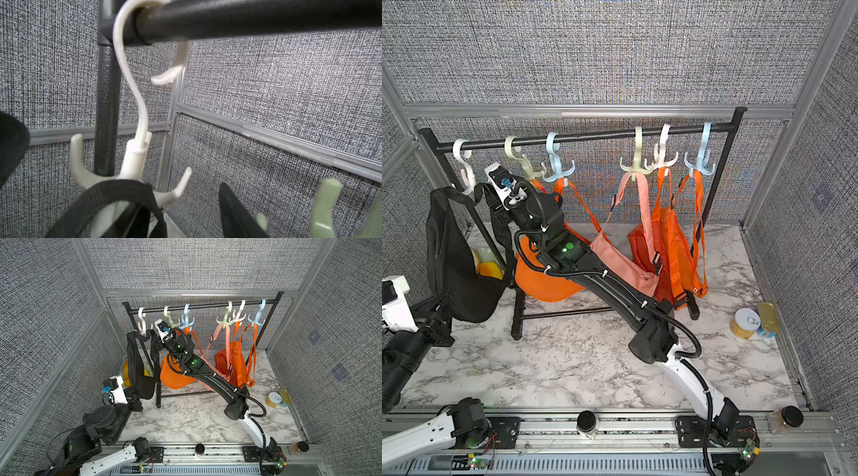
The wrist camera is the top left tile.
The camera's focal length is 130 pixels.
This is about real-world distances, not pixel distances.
| the spot at [298, 124] to the spot at [324, 44] straight line | 18 cm |
| depth to the spot at [314, 143] | 30 cm |
| the spot at [177, 31] distance to camera | 6 cm |
| closer to camera (the spot at [155, 133] vs the spot at [324, 44]) | the spot at [324, 44] |
| range the spot at [177, 31] to the spot at [150, 109] | 47 cm |
| the spot at [298, 124] distance to camera | 33 cm |
| the spot at [332, 118] vs the spot at [150, 109] farther | the spot at [150, 109] |
